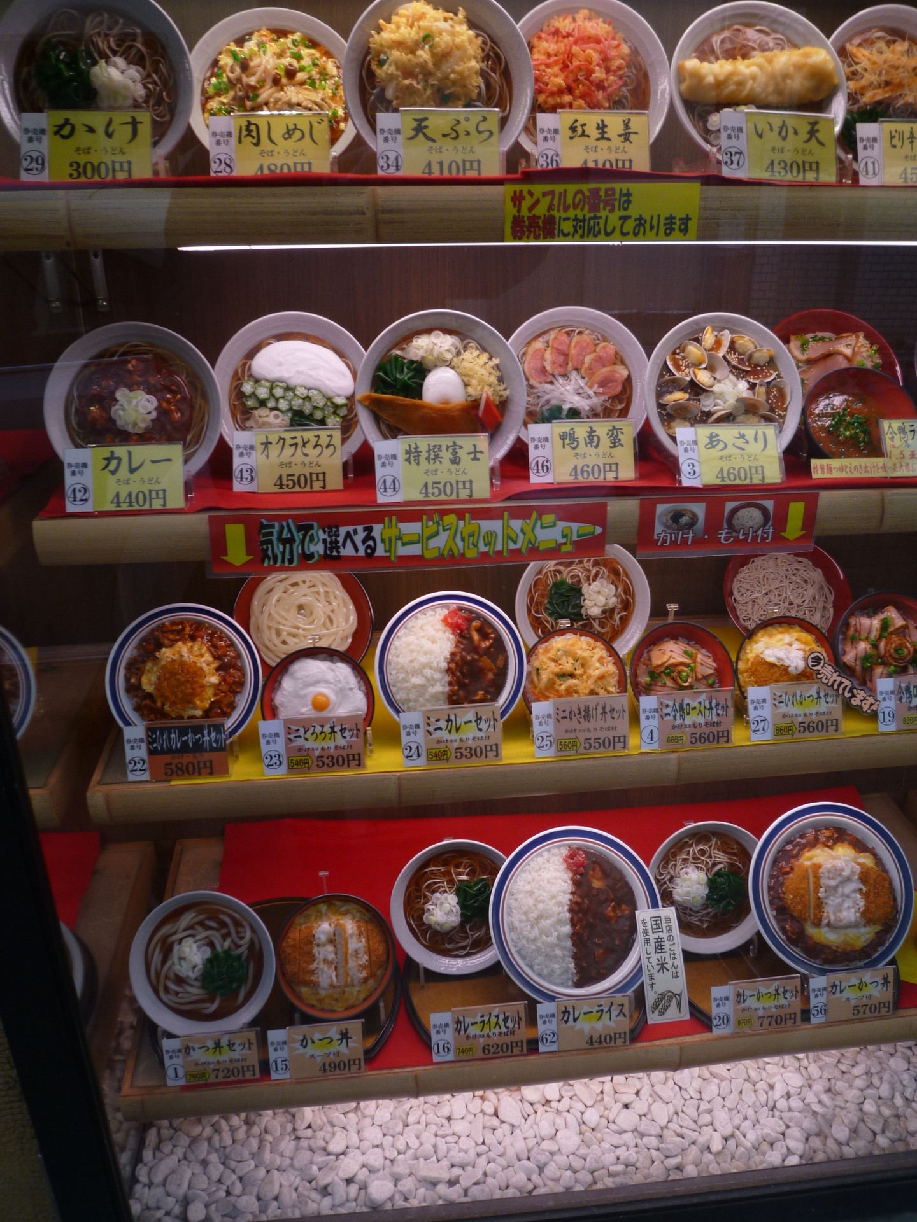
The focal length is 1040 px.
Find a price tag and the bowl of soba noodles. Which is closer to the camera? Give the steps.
Price tag: pixel (86, 146), depth ≈ 113.5 cm
Bowl of soba noodles: pixel (202, 964), depth ≈ 137.2 cm
Comparison: 113.5 < 137.2
Answer: price tag
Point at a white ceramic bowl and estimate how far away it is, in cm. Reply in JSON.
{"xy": [110, 341], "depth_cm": 126.3}
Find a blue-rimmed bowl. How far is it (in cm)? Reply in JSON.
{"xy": [505, 887], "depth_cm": 142.6}
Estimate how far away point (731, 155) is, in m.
1.22
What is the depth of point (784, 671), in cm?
142.1
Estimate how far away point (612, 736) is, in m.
1.35
